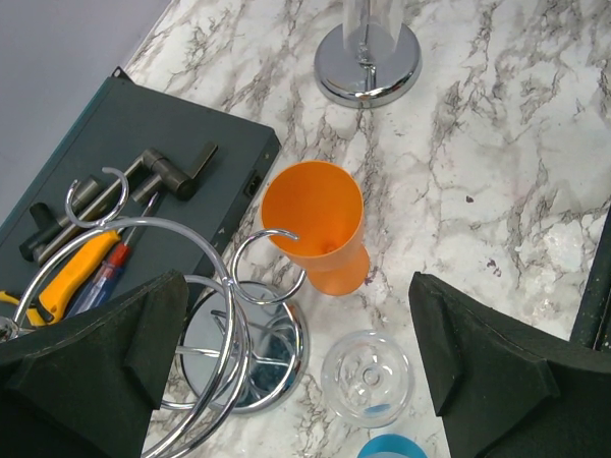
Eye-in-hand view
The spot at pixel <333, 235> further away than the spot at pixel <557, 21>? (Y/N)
N

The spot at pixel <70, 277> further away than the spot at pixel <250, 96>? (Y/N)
N

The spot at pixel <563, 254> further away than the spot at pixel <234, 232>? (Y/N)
N

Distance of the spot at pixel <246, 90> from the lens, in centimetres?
58.6

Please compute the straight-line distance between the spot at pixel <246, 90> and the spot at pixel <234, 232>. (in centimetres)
22.2

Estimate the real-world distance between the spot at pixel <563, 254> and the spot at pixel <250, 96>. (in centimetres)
45.1

